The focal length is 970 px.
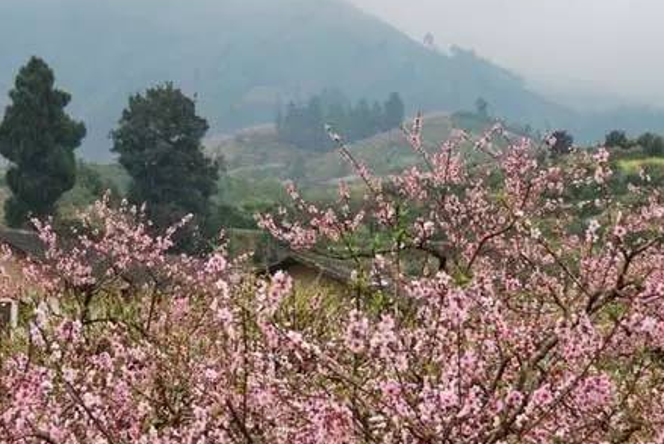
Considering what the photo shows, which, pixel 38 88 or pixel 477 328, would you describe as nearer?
pixel 477 328

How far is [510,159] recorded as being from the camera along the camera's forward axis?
53.2 feet

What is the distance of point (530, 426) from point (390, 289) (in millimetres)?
5534

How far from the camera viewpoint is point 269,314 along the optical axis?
5.35m

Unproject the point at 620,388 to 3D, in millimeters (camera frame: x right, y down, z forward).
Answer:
(2275, 1316, 7662)

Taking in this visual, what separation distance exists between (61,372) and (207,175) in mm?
73148

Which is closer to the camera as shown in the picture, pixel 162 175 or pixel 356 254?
pixel 356 254

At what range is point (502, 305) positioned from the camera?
260 inches

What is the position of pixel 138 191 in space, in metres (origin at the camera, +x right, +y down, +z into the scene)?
(-15.31, -2.45, 76.58)

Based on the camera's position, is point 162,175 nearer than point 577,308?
No

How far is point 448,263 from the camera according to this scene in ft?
36.8

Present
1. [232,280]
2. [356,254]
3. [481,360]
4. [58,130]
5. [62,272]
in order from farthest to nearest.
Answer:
[58,130], [62,272], [232,280], [356,254], [481,360]

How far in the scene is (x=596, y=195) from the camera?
48341 millimetres

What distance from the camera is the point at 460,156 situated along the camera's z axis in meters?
17.2

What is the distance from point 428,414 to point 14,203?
2681 inches

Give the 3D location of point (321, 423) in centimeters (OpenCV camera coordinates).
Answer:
(-6, 110, 530)

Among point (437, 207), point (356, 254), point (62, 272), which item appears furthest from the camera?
point (62, 272)

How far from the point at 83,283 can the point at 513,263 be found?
8.63m

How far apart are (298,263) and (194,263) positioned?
36.1ft

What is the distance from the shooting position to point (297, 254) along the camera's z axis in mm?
21726

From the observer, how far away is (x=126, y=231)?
22026mm

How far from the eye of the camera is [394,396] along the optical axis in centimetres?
481

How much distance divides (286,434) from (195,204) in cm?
7002
